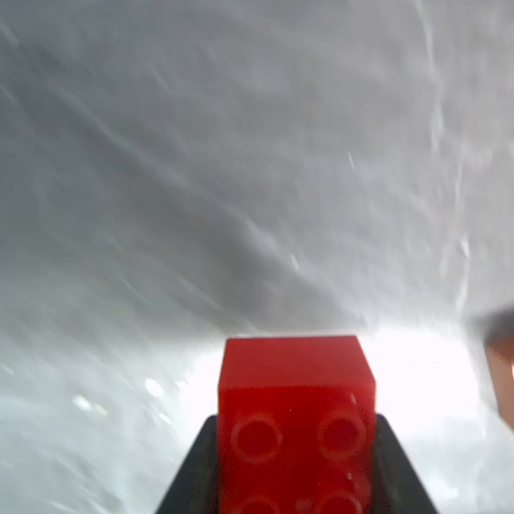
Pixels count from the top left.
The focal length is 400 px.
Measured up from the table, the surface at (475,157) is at 0.0 cm.
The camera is 15.0 cm above the table.
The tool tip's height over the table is 5.9 cm.
